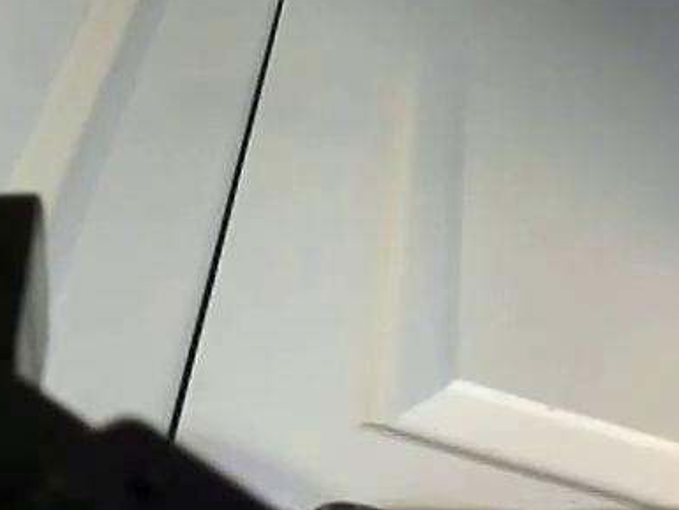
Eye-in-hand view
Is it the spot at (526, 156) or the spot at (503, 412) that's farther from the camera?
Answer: The spot at (526, 156), it's more distant.
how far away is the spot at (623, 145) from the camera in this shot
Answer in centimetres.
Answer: The camera is 80.8cm from the spot at (623, 145).
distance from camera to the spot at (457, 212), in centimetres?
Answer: It's 71.5cm away.
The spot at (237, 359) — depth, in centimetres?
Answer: The spot at (237, 359) sits about 59.7cm away.
